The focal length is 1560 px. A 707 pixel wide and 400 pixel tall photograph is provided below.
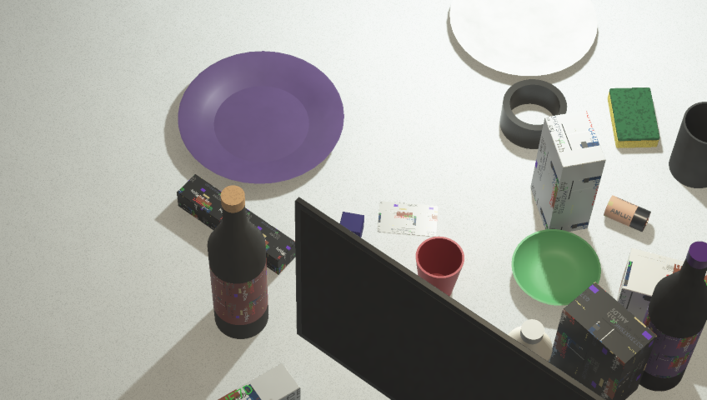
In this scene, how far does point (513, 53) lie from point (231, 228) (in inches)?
27.06

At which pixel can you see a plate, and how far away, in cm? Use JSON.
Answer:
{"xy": [261, 117], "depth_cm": 238.7}

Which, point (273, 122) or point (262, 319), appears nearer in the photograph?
point (262, 319)

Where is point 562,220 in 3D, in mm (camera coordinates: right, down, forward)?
(301, 29, 2255)

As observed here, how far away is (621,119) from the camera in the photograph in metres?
2.373

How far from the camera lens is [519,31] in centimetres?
249.4

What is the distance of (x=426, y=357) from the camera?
73.59 inches

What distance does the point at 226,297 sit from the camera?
2.087 metres

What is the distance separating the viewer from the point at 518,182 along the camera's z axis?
7.658 ft

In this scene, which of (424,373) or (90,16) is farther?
(90,16)

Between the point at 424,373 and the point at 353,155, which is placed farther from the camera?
the point at 353,155

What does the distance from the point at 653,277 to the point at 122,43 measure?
2.979ft

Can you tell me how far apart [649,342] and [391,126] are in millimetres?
576

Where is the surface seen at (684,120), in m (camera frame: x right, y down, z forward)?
(0.479, -0.115, 2.268)

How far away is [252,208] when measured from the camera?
229.7 cm

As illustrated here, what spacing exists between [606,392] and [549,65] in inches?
23.30

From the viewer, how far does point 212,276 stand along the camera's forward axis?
2073mm

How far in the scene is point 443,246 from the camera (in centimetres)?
219.1

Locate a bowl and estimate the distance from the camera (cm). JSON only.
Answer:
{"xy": [555, 266], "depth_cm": 224.9}
